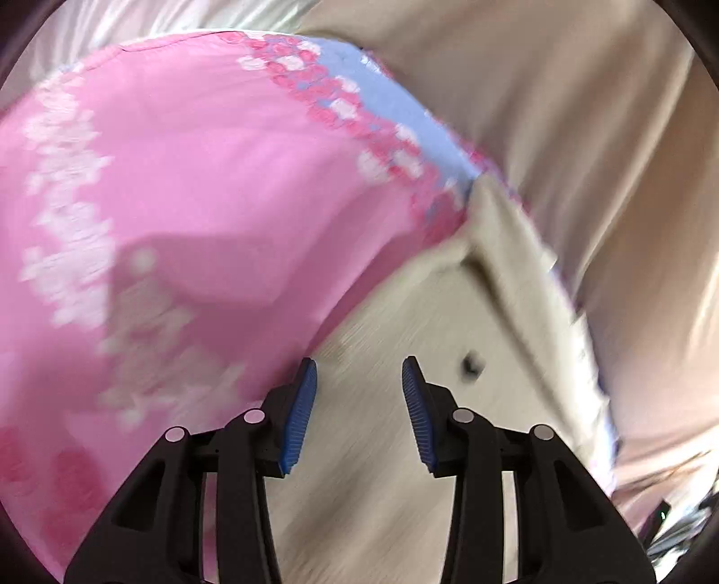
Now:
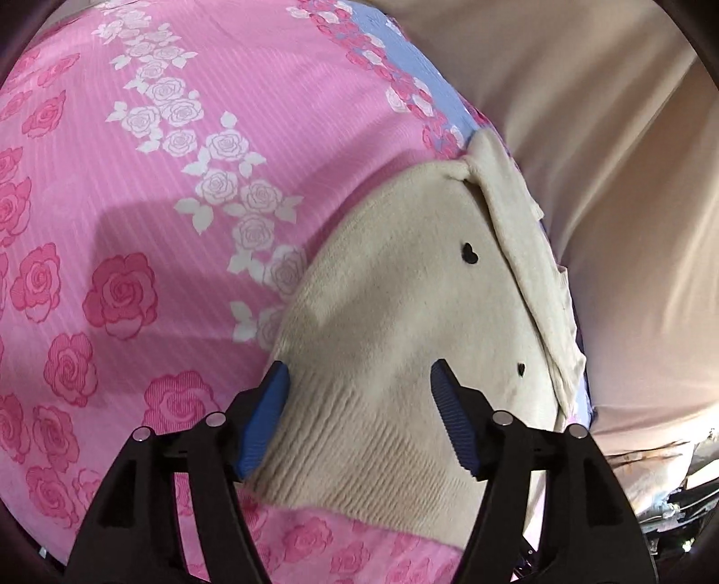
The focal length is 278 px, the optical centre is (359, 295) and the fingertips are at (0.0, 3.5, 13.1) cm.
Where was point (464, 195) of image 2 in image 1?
[464, 284]
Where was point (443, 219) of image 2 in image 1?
[438, 333]
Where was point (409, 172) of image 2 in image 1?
[389, 282]
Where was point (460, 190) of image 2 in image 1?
[458, 280]
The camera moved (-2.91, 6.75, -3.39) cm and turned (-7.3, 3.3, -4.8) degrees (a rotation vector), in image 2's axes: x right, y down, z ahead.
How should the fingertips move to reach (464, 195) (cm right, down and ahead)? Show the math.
Match in image 1: (464, 284)
Lens distortion: too large to triangulate
Depth ≈ 23.9 cm
Right of the camera ≈ 10.0 cm
Down from the camera ≈ -9.5 cm
Offset = (right, down, depth) - fingertips = (10.0, -9.5, 23.9) - (0.0, 3.5, 13.1) = (10.0, -13.0, 10.8) cm
Would the fingertips close on that exact spot? no
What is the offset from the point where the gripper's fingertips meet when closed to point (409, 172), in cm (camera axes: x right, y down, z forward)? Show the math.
Match in image 1: (389, 282)
Lens distortion: too large to triangulate
Depth ≈ 19.2 cm
Right of the camera ≈ 3.7 cm
Down from the camera ≈ -9.3 cm
Offset = (right, down, depth) - fingertips = (3.7, -9.3, 19.2) - (0.0, 3.5, 13.1) = (3.7, -12.8, 6.1) cm
Would the fingertips close on that exact spot? no
